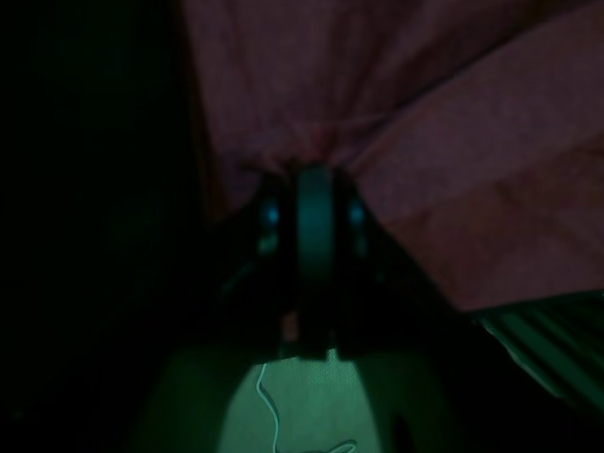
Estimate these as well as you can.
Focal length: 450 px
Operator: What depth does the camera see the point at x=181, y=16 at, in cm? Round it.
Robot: 14 centimeters.
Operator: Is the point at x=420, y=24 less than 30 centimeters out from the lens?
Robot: Yep.
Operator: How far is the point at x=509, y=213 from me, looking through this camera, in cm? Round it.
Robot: 19 centimeters.
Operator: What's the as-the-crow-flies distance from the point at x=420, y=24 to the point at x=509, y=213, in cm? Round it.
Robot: 9 centimeters.
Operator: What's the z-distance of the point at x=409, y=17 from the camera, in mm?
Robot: 154 millimeters.
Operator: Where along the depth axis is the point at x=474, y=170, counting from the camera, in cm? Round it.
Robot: 17 centimeters.
